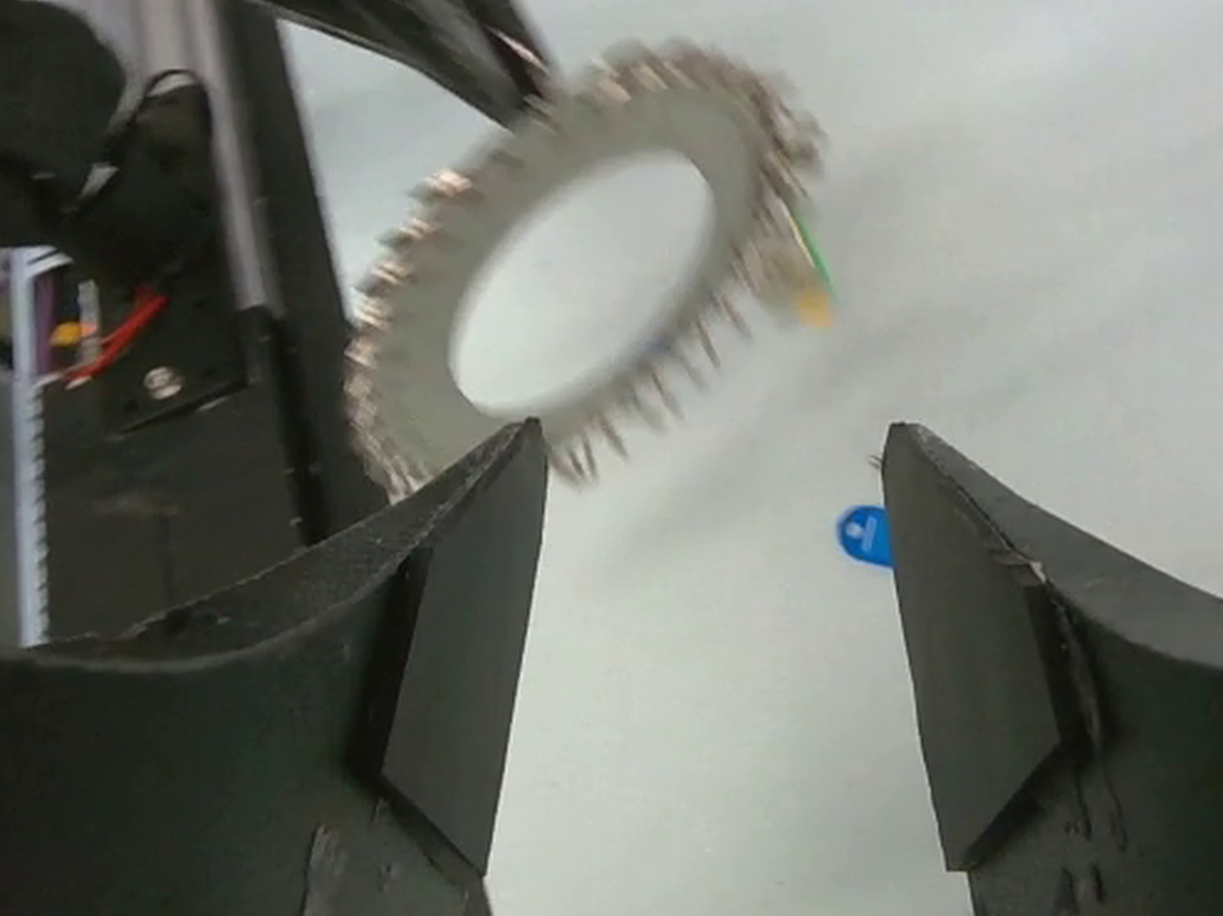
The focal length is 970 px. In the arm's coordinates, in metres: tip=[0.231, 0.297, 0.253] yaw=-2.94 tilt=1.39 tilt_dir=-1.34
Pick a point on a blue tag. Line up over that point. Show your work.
Blue tag: pixel (862, 526)
Where the gripper would land: (823, 681)
Gap right in the picture ≈ 0.018 m
Gap up in the picture ≈ 0.057 m
Picture right, in the arm's axes = (cos(yaw), sin(yaw)) = (cos(-2.94), sin(-2.94)) = (-0.980, -0.200)
Picture up, in the arm's axes = (-sin(yaw), cos(yaw)) = (0.200, -0.980)
Move = gap right · picture right + gap up · picture up = 0.018 · (-0.980, -0.200) + 0.057 · (0.200, -0.980) = (-0.006, -0.059) m
New position = tip + move = (0.231, 0.297) + (-0.006, -0.059) = (0.225, 0.238) m
Length of the move = √((-0.006)² + (-0.059)²) = 0.059 m
Lined up before moving (within 0.02 m)? 0.059 ≥ 0.02, so no
